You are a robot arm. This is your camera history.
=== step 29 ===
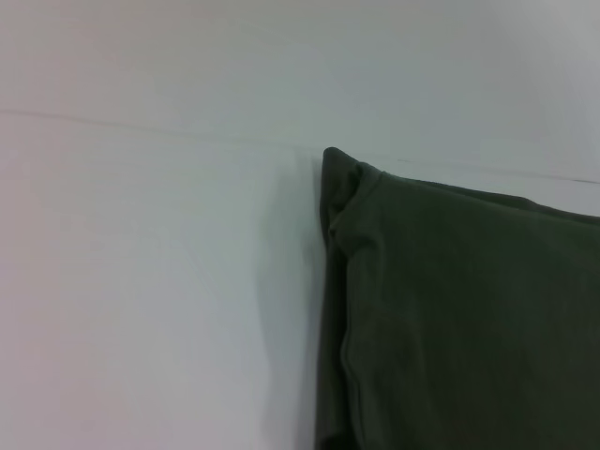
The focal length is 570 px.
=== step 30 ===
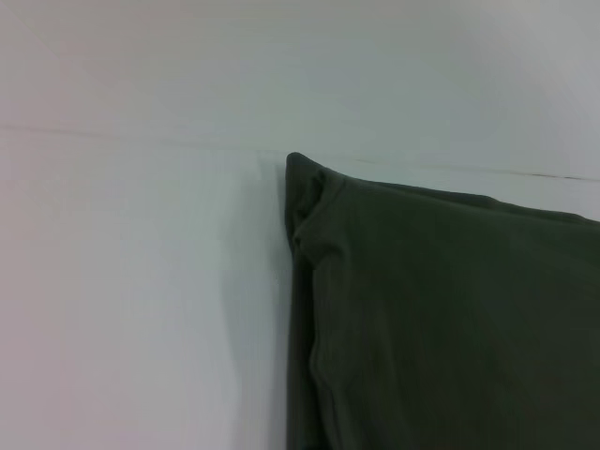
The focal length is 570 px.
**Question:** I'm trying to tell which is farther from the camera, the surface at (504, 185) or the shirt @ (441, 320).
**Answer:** surface at (504, 185)

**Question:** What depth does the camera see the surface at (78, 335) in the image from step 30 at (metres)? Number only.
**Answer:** 0.224

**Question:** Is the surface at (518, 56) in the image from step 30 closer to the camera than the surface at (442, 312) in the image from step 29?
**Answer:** no

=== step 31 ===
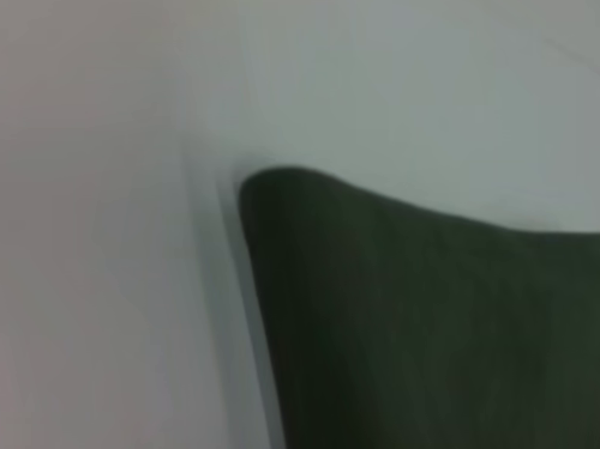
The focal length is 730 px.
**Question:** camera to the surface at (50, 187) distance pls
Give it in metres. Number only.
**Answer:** 0.187

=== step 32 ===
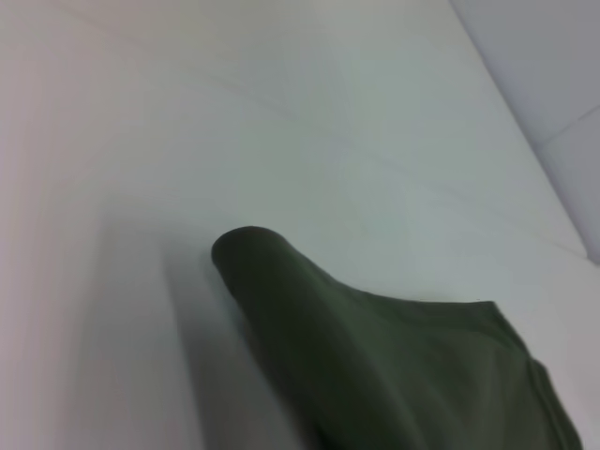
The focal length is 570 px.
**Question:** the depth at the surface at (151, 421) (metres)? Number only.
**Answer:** 0.207

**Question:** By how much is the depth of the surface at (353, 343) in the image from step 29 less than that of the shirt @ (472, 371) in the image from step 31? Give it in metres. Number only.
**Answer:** 0.047

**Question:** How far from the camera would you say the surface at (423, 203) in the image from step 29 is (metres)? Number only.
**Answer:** 0.323

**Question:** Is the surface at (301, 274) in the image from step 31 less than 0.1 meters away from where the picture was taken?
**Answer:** no

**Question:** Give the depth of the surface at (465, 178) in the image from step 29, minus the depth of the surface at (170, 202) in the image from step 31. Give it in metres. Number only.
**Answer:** 0.152

